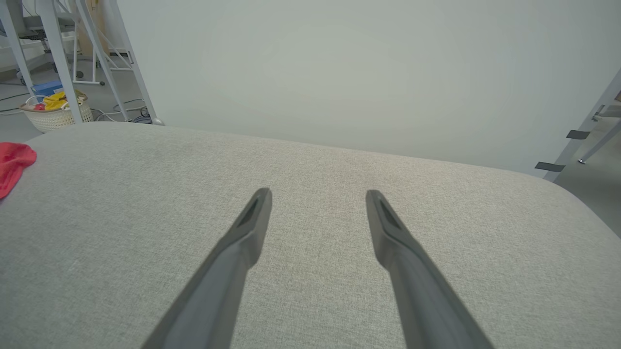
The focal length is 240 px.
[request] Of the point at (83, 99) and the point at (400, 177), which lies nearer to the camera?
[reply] point at (400, 177)
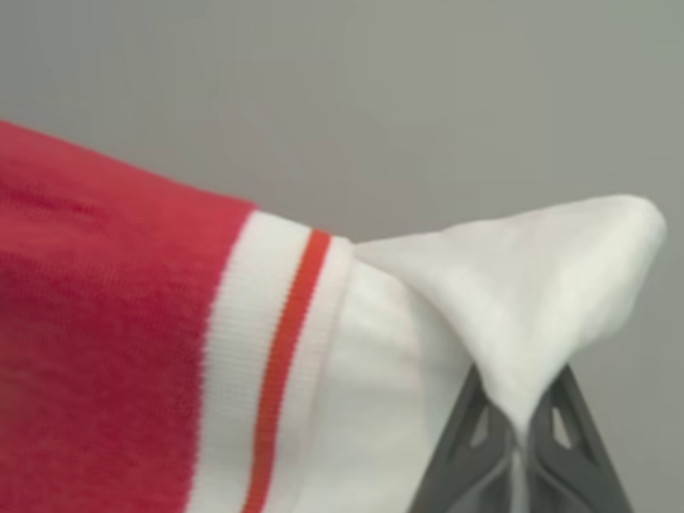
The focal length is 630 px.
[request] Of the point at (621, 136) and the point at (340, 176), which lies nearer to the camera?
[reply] point at (621, 136)
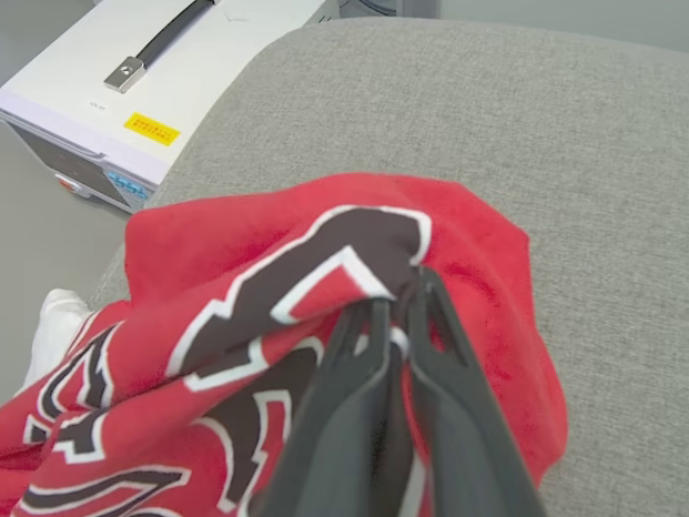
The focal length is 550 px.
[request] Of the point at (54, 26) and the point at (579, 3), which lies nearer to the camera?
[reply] point at (579, 3)
